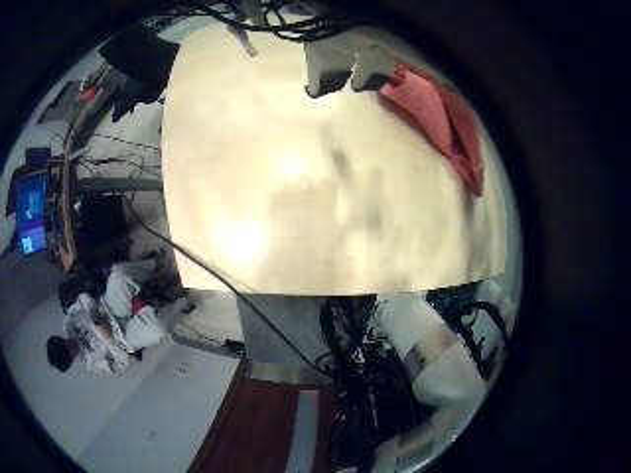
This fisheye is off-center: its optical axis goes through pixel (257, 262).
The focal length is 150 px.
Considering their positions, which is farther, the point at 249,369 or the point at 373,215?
the point at 249,369

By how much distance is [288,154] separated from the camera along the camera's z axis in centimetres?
15.7

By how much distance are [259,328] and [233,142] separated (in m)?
0.492

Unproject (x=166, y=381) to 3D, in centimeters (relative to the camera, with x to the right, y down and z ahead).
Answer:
(-89.3, 116.8, 102.9)

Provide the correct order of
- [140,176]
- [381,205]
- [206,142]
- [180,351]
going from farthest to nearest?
[180,351], [140,176], [206,142], [381,205]

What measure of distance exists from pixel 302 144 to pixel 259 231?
128 mm

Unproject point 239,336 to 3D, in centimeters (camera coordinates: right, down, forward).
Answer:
(-17.5, 70.3, 130.3)

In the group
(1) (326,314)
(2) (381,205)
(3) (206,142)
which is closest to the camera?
(2) (381,205)

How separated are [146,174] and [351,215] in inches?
64.91

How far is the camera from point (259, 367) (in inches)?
47.92

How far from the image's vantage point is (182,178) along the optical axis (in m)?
0.200

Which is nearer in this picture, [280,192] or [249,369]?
[280,192]

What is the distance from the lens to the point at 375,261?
173mm

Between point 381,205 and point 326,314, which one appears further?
point 326,314

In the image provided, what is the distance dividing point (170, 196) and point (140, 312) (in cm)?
88.4

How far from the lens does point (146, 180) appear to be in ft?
2.645

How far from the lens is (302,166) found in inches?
6.24

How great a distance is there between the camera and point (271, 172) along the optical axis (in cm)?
17.0

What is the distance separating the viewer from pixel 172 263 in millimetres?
1248

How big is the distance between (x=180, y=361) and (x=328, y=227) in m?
1.817

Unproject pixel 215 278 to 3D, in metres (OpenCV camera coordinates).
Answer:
(-0.072, 0.028, 0.245)

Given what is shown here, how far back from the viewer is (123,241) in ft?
4.324

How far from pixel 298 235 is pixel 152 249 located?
5.030 feet
